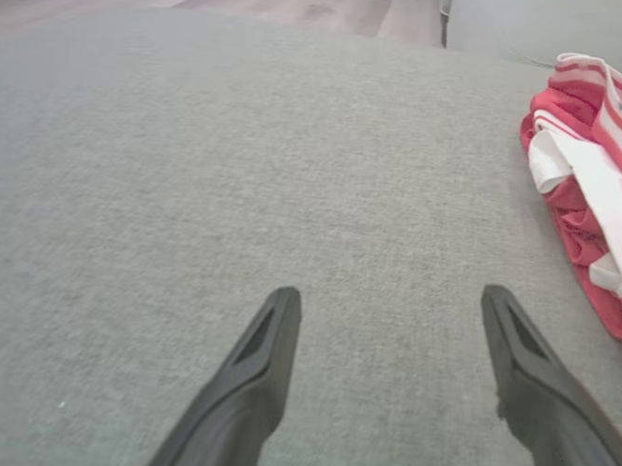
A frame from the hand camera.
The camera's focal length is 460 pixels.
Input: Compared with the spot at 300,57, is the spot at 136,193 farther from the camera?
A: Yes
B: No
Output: B
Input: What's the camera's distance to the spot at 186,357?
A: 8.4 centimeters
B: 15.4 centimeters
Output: B
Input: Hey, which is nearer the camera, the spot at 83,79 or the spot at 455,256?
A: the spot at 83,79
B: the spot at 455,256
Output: B
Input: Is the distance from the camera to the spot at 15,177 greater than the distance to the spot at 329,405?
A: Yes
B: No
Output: A
